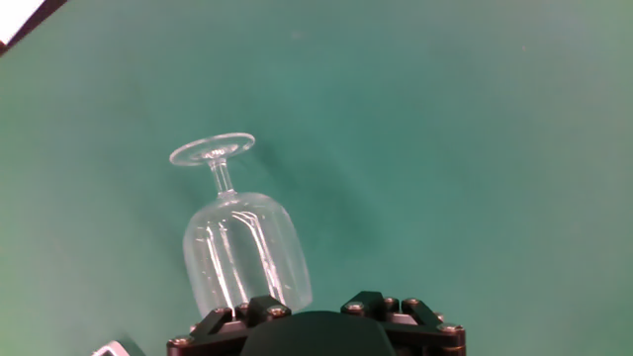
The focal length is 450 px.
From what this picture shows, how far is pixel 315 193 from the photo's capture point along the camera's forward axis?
39.3cm

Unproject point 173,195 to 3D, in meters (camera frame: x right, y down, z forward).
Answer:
(-0.130, 0.010, 0.397)

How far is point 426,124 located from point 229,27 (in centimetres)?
19.3

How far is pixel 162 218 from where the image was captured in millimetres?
397

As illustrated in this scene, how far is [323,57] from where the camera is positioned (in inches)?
15.45

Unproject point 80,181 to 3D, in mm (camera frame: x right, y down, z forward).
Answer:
(-213, -3, 399)

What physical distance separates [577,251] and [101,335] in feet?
1.384

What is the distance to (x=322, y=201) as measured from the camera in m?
0.392

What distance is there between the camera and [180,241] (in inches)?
15.61

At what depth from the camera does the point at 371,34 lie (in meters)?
0.391

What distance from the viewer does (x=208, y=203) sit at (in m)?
0.395

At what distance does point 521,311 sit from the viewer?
0.386 m

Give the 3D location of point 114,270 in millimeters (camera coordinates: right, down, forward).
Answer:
(-183, 76, 398)

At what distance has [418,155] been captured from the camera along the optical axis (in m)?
0.390

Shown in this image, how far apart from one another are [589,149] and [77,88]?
45.1 cm

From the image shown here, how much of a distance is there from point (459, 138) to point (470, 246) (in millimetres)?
94

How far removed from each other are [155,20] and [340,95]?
0.580ft

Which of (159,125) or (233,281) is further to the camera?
(159,125)

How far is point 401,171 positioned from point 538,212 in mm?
122

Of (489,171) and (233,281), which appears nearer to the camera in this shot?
(233,281)

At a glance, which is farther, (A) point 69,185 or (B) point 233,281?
(A) point 69,185
